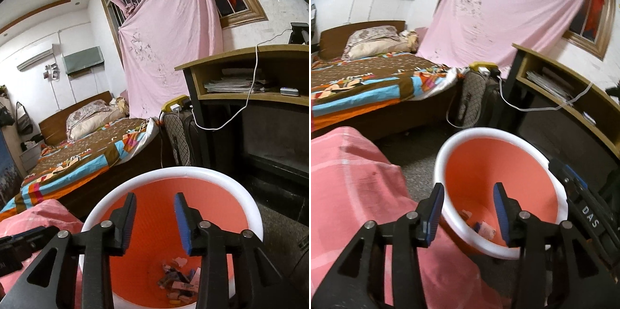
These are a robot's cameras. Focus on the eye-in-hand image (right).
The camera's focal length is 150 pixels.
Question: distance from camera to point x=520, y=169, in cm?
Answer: That's 35 centimetres.

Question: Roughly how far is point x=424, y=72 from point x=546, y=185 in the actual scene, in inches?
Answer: Roughly 35 inches in a straight line.

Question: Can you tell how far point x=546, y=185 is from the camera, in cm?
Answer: About 30 centimetres from the camera.

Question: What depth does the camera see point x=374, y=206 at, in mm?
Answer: That's 122 millimetres.

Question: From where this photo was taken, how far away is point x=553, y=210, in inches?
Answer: Looks like 10 inches.

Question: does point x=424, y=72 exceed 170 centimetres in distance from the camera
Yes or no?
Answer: No

